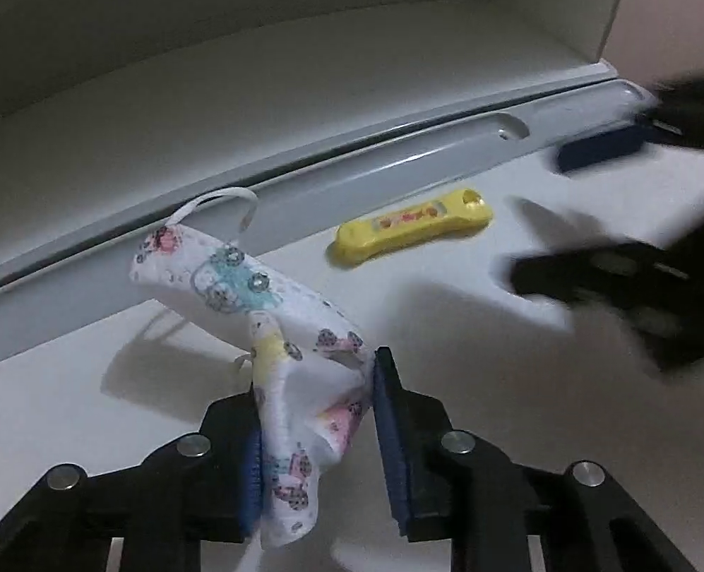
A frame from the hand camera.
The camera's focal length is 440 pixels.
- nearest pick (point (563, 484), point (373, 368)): point (563, 484)
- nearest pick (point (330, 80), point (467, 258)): point (467, 258)
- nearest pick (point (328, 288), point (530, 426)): point (530, 426)
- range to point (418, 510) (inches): 3
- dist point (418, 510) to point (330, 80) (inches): 10
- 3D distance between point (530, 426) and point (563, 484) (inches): 3
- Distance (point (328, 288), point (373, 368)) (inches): 2
